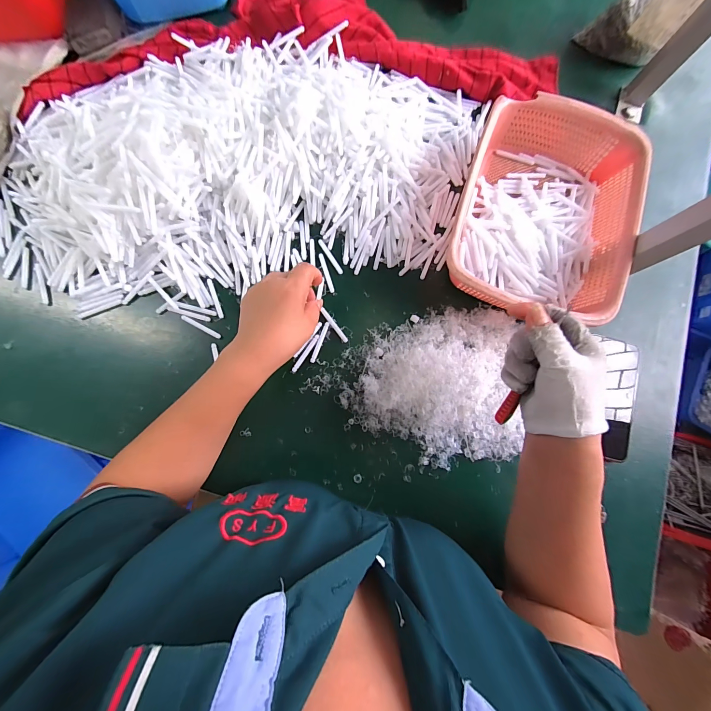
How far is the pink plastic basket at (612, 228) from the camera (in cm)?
42.0
